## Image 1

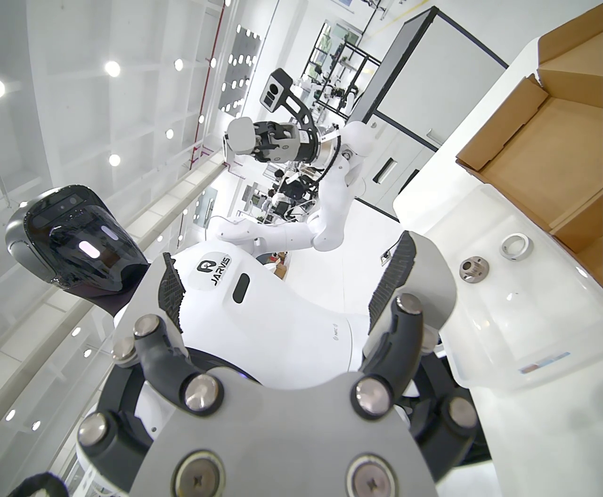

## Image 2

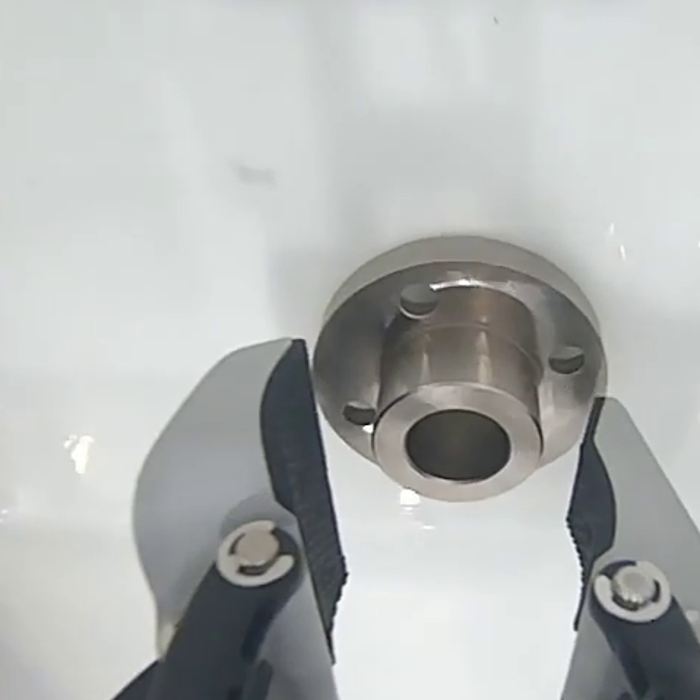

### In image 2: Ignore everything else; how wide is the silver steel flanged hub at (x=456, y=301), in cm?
Looks like 5.2 cm.

